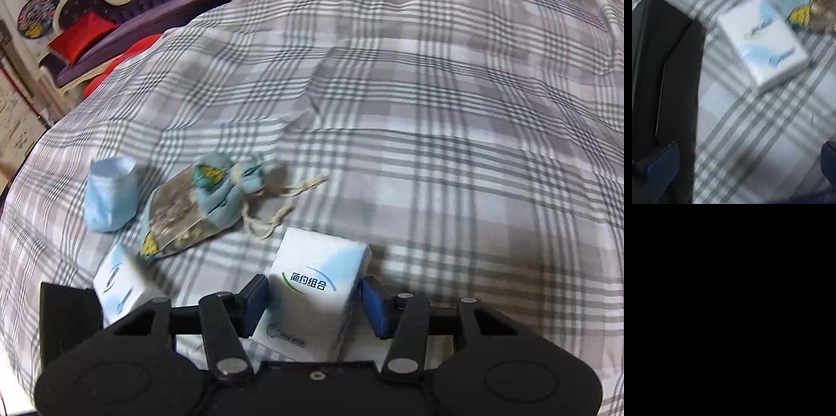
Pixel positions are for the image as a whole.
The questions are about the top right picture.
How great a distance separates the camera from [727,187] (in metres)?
0.226

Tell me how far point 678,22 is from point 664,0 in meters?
0.021

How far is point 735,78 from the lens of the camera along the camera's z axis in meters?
0.246

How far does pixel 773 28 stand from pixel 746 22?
23 millimetres

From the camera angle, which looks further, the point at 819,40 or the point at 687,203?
the point at 819,40

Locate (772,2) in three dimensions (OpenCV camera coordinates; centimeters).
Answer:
(3.7, -9.6, 26.9)

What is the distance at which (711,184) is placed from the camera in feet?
0.746

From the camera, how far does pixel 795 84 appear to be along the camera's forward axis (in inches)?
9.63

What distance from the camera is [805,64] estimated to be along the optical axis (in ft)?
0.752

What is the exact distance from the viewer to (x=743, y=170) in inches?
9.00

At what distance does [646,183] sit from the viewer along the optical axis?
0.348 feet

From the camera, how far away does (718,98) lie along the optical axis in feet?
0.795

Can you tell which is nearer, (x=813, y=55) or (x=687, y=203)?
(x=687, y=203)

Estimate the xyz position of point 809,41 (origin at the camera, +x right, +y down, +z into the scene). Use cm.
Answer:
(6.9, -5.5, 25.6)

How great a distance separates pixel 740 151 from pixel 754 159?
0.50 inches

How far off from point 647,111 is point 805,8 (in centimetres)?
15.7
